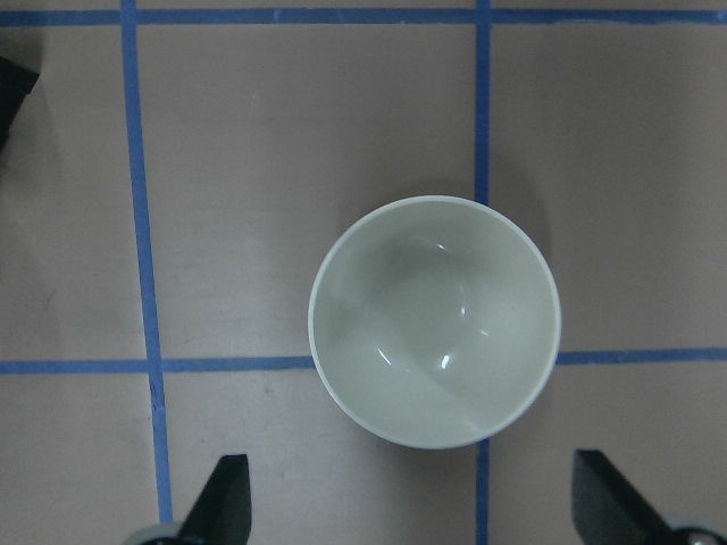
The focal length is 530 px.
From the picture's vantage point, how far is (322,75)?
355mm

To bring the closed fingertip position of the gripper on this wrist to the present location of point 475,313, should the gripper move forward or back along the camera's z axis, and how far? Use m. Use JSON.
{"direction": "forward", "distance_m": 0.217}

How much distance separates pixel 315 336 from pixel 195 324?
4.50 inches

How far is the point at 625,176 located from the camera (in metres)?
0.370

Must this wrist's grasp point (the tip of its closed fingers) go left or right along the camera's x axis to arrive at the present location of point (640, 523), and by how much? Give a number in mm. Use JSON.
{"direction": "right", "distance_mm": 44}

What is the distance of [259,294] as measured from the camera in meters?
0.376

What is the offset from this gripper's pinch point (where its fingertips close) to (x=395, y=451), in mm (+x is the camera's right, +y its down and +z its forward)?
(10, 76, 237)

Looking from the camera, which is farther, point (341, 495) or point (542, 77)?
point (341, 495)

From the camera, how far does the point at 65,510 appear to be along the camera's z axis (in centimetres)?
39.5

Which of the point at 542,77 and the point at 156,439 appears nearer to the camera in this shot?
the point at 542,77

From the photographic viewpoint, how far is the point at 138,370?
381mm

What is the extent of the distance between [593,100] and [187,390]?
1.156 feet

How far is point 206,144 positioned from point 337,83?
0.099 m

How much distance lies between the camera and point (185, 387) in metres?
0.384

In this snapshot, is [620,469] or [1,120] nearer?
[1,120]

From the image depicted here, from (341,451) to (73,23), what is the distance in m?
0.348

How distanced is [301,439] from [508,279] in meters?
0.192

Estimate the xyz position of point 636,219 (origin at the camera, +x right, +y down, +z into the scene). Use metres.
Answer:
(0.193, -0.039, 0.375)

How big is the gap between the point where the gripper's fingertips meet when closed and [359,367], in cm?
20.7

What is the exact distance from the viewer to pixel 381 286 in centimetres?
37.9

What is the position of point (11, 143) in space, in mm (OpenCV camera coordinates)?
(-240, -89, 355)

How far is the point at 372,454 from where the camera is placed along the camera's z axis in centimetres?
39.7

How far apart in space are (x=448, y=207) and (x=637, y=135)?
0.158 m

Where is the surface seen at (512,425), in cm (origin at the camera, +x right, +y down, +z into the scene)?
(11.0, 11.4, 39.8)

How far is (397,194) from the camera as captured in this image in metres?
0.368
